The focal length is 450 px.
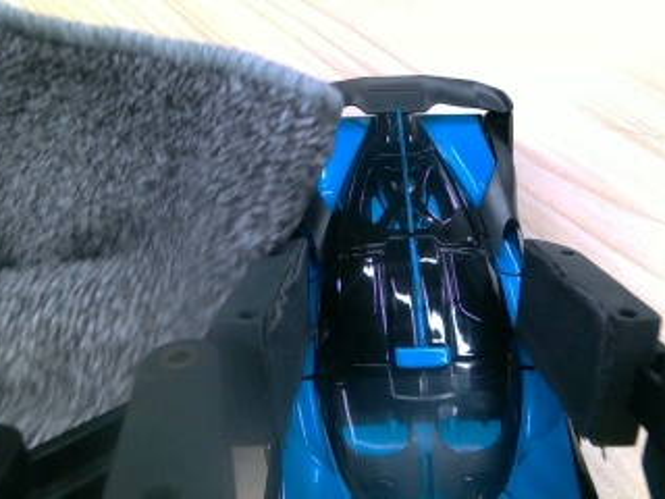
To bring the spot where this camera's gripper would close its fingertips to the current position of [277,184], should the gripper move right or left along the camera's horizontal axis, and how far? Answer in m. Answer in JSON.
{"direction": "left", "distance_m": 0.032}

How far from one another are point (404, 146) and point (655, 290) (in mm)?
92

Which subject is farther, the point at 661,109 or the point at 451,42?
the point at 451,42

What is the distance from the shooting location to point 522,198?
5.93 inches

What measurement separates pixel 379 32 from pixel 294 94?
11.9 centimetres

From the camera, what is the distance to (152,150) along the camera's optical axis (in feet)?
0.38

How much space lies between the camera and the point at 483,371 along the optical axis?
8.1 cm

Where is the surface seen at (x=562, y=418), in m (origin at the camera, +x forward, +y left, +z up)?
(0.077, -0.041, -0.031)

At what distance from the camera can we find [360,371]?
0.08m

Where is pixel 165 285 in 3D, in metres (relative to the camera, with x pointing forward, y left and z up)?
(0.117, 0.041, -0.009)

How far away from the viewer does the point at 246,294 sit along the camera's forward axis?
0.07 meters

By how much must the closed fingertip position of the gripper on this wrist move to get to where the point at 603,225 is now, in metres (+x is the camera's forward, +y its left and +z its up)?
(0.032, -0.071, 0.014)

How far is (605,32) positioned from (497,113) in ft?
0.43

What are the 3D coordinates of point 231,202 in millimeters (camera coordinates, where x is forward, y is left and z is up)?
(112, 24, 11)

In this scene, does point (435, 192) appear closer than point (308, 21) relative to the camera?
Yes

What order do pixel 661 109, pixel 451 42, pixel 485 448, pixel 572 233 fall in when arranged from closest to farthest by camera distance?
1. pixel 485 448
2. pixel 572 233
3. pixel 661 109
4. pixel 451 42

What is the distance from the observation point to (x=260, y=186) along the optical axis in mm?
109

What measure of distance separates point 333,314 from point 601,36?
0.19 metres

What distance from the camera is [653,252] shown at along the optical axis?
0.447ft

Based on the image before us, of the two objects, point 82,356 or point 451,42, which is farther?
point 451,42

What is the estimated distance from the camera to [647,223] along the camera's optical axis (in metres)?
0.14

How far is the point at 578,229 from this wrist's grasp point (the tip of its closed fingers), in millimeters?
71

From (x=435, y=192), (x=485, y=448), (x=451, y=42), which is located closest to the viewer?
(x=485, y=448)

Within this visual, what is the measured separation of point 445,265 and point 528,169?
9.1 cm

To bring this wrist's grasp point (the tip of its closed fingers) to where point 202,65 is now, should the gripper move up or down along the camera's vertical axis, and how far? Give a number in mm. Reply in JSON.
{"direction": "up", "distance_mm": 50}

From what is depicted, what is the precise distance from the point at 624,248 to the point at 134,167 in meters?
0.15

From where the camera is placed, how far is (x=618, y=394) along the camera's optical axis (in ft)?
0.21
